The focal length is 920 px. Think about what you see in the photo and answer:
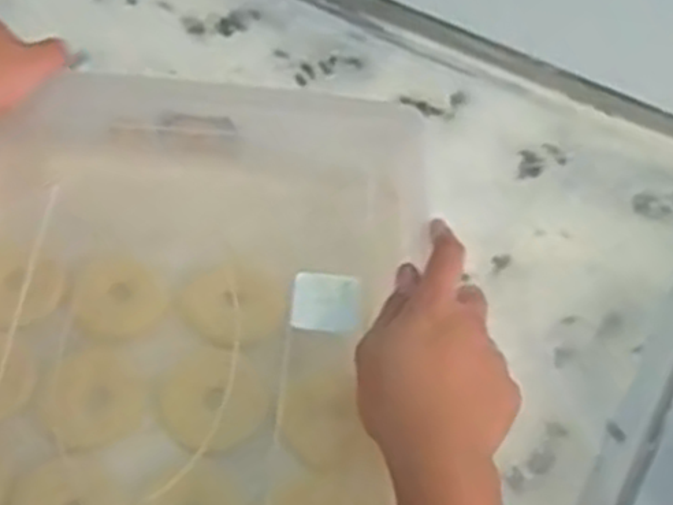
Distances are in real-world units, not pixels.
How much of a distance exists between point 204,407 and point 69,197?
15.4 cm

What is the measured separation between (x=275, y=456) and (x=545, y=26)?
39.0 centimetres

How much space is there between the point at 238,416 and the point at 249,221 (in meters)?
0.127

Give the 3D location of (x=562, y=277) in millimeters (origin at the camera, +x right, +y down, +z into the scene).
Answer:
(144, 18, 593)

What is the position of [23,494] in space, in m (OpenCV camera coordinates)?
(-0.164, 0.127, 0.466)

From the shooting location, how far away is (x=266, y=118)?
1.897ft

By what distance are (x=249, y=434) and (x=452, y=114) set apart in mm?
276

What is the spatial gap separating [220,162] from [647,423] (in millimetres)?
298

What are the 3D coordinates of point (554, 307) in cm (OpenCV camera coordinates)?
(13.6, 3.6, 58.0)

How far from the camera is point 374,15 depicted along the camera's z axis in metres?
0.691

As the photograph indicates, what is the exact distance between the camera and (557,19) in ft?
2.312

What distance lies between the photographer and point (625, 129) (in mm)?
644

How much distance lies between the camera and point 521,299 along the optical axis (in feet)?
1.908

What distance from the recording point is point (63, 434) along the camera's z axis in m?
0.488

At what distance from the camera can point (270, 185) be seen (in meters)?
0.574

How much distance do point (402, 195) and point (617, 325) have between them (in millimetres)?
156

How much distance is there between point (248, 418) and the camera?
0.506m

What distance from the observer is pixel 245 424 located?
1.650ft
